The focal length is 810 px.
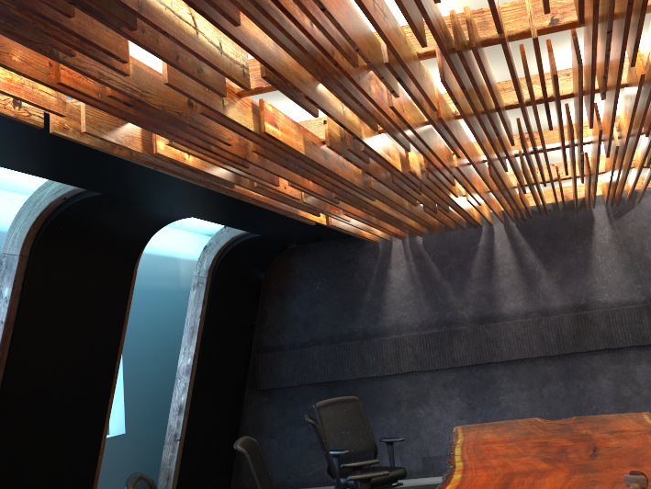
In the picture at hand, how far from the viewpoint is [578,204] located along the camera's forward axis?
9.90 m

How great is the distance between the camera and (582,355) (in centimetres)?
977

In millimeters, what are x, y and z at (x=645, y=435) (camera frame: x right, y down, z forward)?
(2276, 1338, 5953)

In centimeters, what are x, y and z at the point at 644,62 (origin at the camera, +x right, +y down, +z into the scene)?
(191, -107, 466)

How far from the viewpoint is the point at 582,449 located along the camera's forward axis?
571 centimetres

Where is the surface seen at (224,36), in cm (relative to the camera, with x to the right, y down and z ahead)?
(-47, -95, 364)

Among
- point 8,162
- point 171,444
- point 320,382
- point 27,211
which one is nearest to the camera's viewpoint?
point 8,162

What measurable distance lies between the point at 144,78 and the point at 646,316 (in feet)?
24.7

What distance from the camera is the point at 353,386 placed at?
10.6 meters

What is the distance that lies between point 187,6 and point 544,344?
7650mm

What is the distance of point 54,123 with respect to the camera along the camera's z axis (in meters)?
4.22

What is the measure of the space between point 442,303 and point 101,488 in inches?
173

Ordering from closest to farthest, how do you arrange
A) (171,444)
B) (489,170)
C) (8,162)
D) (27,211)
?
(8,162)
(27,211)
(489,170)
(171,444)

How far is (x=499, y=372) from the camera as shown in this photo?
32.9ft

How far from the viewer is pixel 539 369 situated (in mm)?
9905

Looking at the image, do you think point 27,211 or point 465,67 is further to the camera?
point 27,211

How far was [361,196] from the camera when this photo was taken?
723cm

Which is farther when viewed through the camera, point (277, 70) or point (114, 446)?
point (114, 446)

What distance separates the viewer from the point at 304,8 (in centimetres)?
298

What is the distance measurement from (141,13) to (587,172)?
5662 mm

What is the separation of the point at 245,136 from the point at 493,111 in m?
1.63

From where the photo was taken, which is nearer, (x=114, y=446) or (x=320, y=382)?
(x=114, y=446)

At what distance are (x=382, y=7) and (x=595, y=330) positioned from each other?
7303 millimetres
